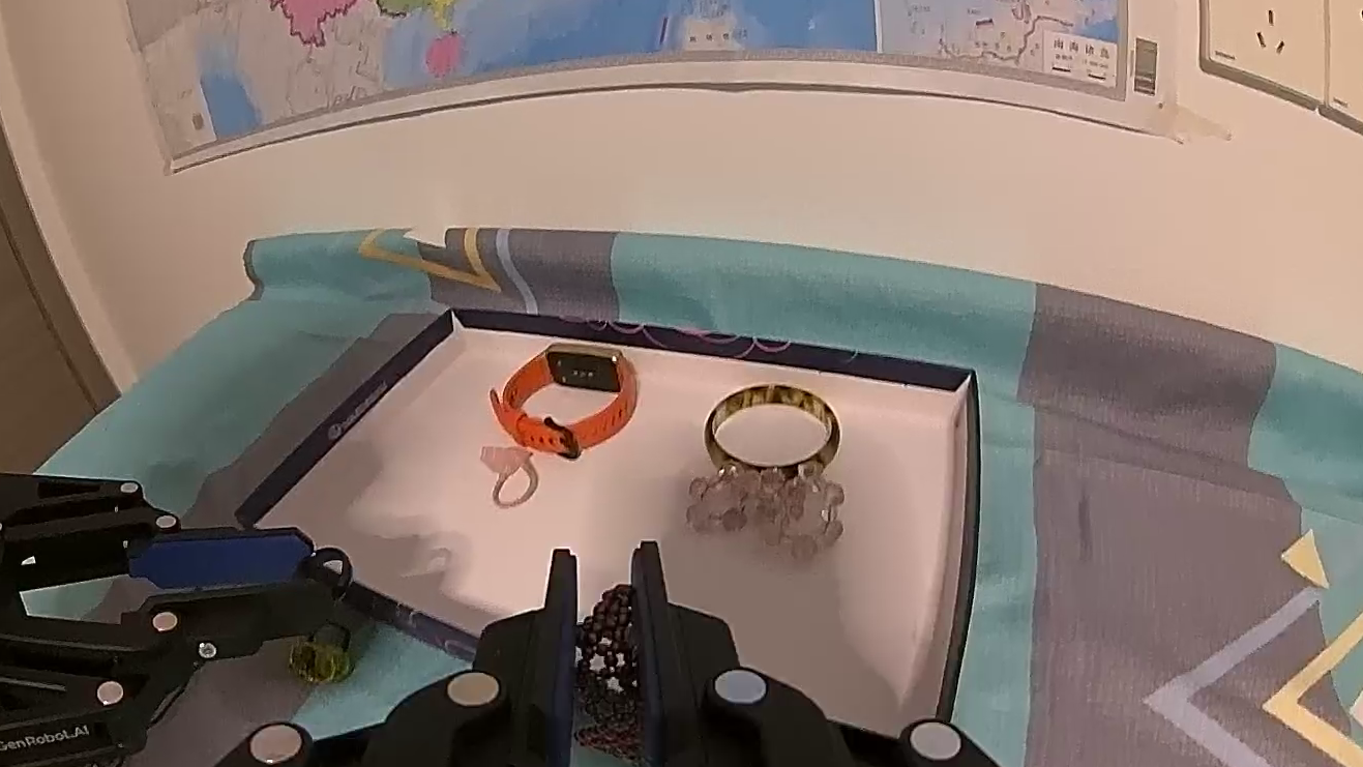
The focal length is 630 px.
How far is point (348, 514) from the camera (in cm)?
29.3
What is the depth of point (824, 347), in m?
0.284
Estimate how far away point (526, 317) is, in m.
0.359
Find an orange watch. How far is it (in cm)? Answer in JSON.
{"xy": [569, 365], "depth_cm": 33.3}
